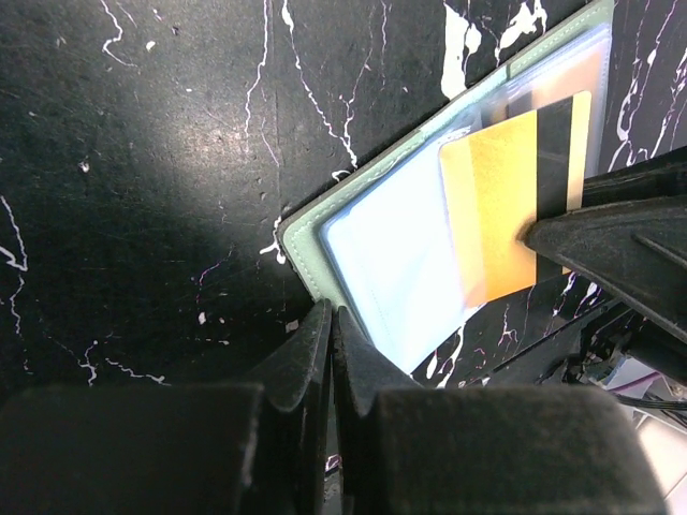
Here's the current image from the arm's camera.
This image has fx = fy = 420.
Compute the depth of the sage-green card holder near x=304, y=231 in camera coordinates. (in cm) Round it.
13 centimeters
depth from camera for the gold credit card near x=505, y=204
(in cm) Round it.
16 centimeters
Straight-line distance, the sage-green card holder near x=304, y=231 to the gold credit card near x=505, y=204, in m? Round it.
0.08 meters
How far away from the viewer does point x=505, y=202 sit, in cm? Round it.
16 centimeters
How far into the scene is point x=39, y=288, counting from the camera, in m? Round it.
0.10 meters
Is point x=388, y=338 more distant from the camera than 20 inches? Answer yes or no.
no
